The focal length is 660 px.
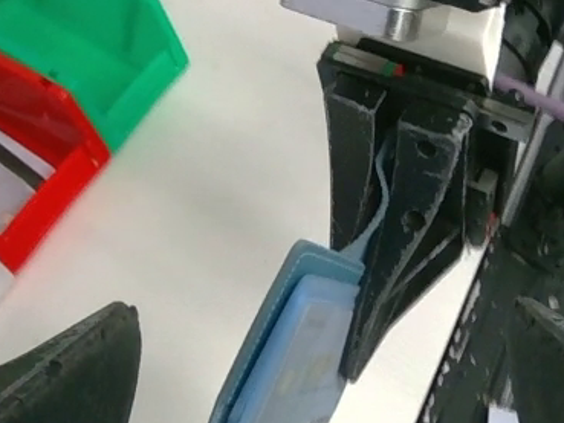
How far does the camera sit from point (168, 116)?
595 millimetres

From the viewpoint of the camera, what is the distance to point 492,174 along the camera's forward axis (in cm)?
25.5

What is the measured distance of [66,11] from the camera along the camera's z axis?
59.5 cm

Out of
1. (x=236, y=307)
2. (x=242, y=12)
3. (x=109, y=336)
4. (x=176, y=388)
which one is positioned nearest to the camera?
(x=109, y=336)

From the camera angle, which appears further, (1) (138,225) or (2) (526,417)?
(1) (138,225)

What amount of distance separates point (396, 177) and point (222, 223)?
34.0 cm

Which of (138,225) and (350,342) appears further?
(138,225)

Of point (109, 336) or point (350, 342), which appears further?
point (350, 342)

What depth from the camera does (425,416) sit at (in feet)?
1.740

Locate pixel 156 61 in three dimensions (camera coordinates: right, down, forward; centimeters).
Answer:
(-10.4, -12.5, 56.8)

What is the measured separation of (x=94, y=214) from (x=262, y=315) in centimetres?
35.5

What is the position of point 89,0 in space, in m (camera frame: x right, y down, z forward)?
(-0.162, -0.178, 0.575)

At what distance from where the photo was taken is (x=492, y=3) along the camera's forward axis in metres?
0.182

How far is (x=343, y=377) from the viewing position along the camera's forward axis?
0.276 m

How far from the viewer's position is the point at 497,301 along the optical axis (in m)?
0.603

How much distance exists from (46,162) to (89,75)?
0.099 metres

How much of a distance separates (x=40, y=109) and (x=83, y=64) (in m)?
0.102

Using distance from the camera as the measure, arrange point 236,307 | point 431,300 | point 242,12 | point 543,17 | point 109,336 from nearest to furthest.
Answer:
point 109,336 → point 543,17 → point 236,307 → point 431,300 → point 242,12

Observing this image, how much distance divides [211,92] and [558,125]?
1.258 ft

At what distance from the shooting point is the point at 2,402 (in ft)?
0.300

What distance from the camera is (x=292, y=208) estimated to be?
1.923ft

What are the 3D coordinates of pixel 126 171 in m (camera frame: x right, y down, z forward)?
(-0.128, -0.032, 0.558)

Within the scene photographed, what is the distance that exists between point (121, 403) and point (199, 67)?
1.714 feet
